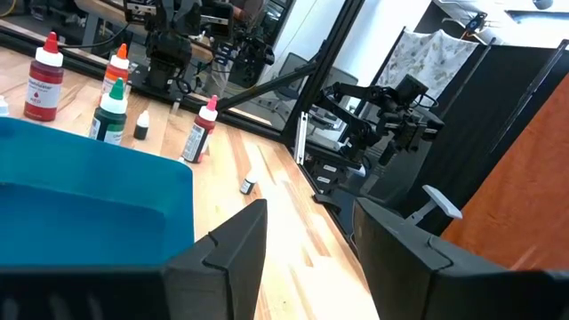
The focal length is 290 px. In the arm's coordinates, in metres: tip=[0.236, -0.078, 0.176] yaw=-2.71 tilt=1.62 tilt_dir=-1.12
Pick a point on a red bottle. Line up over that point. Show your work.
Red bottle: pixel (46, 70)
Where the gripper would land: below the image
Offset right in the image ≈ -0.321 m
Offset up in the image ≈ 0.297 m
Image right, in the arm's axes = (cos(yaw), sin(yaw)) = (cos(-2.71), sin(-2.71)) = (-0.908, -0.418)
Image up, in the arm's axes = (-sin(yaw), cos(yaw)) = (0.418, -0.908)
Move = offset right × image right + offset up × image up = -0.321 × (-0.908, -0.418) + 0.297 × (0.418, -0.908) = (0.416, -0.135) m
Target = tip + move = (0.236, -0.078) + (0.416, -0.135) = (0.652, -0.213) m
Distance to move = √(0.416² + (-0.135)²) = 0.437 m
Lined up already (within 0.02 m)? 0.437 ≥ 0.02, so no
